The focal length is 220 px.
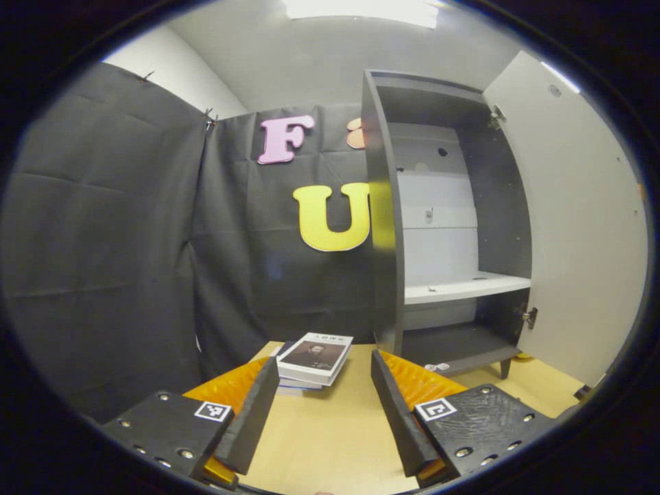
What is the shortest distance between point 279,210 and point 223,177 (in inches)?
14.40

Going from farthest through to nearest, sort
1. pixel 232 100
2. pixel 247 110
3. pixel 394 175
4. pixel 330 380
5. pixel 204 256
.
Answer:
pixel 247 110
pixel 232 100
pixel 204 256
pixel 330 380
pixel 394 175

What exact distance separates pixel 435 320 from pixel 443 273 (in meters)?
0.187

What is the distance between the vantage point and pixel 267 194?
97.1 centimetres

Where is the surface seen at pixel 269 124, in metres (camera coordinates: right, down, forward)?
(-0.330, -0.779, 1.005)

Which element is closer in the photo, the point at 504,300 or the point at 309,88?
the point at 504,300

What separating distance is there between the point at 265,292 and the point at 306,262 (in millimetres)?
245

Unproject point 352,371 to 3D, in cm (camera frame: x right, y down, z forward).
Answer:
(7.9, 47.0, 62.4)

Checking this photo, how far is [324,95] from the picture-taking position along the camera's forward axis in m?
2.062

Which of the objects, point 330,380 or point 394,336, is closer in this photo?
point 394,336

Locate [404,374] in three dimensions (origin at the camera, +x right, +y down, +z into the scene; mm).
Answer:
(47, 89, 109)

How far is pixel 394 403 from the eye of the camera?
78 millimetres

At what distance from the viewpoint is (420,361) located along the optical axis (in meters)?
0.452

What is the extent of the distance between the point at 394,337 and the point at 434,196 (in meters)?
0.561

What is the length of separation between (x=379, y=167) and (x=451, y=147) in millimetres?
488

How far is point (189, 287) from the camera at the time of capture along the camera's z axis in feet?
2.763

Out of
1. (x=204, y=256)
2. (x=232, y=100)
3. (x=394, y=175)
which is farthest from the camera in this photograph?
(x=232, y=100)

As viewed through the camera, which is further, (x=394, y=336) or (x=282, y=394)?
(x=282, y=394)

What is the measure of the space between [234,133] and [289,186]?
52.6cm

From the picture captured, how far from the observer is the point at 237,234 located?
0.944 meters

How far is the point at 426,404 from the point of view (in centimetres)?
6.8

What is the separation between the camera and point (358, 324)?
925mm

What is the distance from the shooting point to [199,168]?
0.938 m
